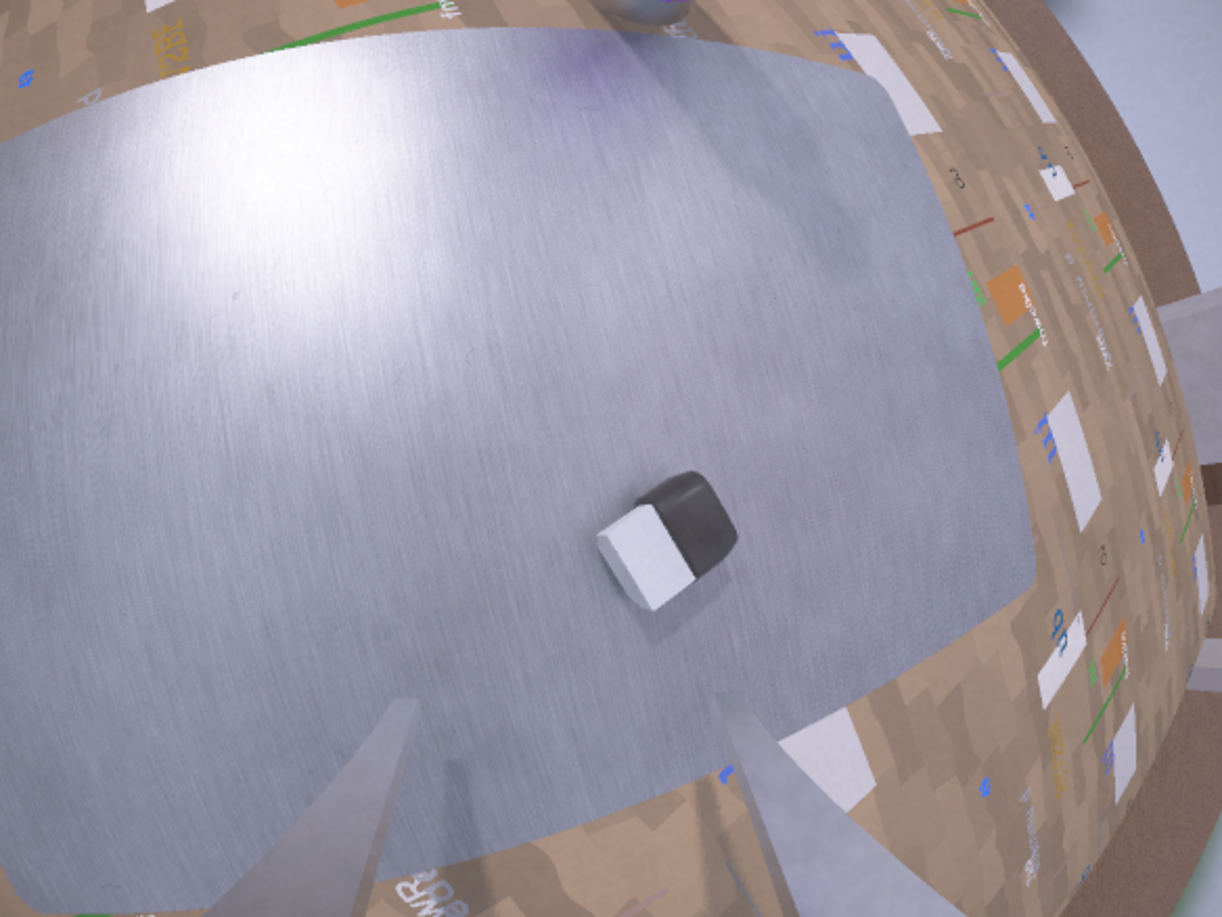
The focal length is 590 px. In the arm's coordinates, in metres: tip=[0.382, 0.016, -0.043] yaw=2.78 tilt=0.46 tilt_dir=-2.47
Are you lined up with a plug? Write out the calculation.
Plug: pixel (668, 539)
Spot straight below the gripper: (531, 670)
Gap right in the picture ≈ 0.033 m
Gap up in the picture ≈ 0.036 m
Picture right, in the arm's axes = (cos(yaw), sin(yaw)) = (cos(2.78), sin(2.78)) = (-0.935, 0.354)
Picture up, in the arm's axes = (-sin(yaw), cos(yaw)) = (-0.354, -0.935)
Move = gap right × picture right + gap up × picture up = 0.033 × (-0.935, 0.354) + 0.036 × (-0.354, -0.935) = (-0.044, -0.022) m
Target = tip + move = (0.382, 0.016) + (-0.044, -0.022) = (0.338, -0.006) m
Length of the move = √((-0.044)² + (-0.022)²) = 0.049 m
Lined up (within 0.02 m)? 0.049 ≥ 0.02, so no
